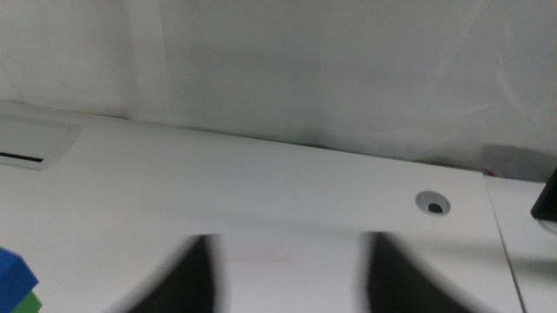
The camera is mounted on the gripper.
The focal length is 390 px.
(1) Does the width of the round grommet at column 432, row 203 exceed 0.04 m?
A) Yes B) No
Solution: A
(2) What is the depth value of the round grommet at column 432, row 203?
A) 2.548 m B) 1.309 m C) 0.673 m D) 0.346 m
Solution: C
